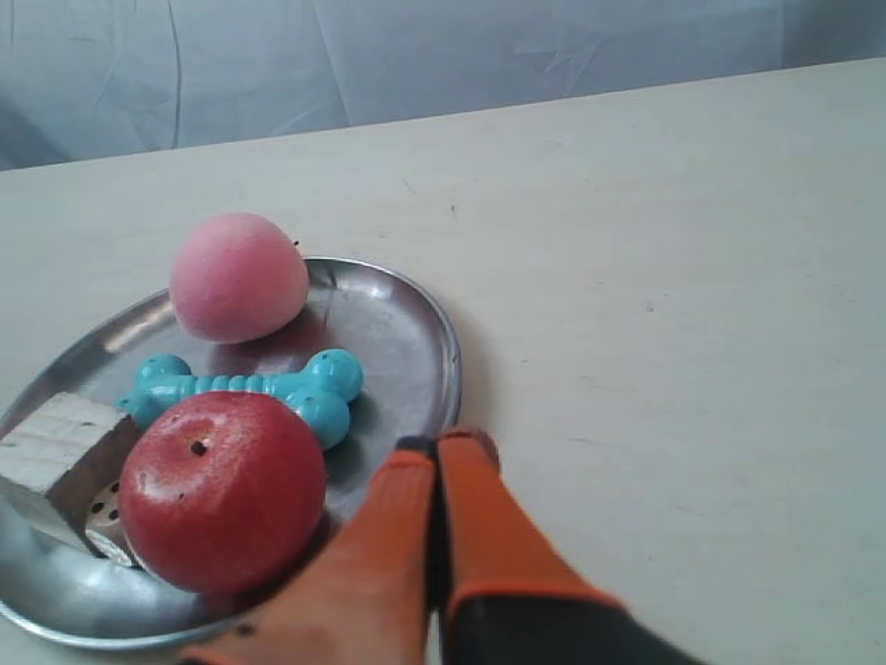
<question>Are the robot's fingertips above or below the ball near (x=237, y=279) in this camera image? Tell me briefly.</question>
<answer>In the camera image, the robot's fingertips are below the ball near (x=237, y=279).</answer>
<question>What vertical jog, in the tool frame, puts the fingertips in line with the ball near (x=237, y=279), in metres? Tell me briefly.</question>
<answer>The gripper should go 0.046 metres down.</answer>
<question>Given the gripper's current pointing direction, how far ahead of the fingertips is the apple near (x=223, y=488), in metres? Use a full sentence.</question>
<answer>The gripper's remaining advance to be level with the apple near (x=223, y=488) is 0.105 metres.</answer>
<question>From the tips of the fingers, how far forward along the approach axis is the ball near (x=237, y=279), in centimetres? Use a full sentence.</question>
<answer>Along the tool axis, the ball near (x=237, y=279) sits beyond the tool tip by 25.6 centimetres.</answer>
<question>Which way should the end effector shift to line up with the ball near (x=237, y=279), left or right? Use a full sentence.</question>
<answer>With respect to the fingers, the ball near (x=237, y=279) is located on the left.</answer>
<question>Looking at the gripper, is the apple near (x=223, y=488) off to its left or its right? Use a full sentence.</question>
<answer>Horizontally, the apple near (x=223, y=488) is offset from the gripper to the left.</answer>
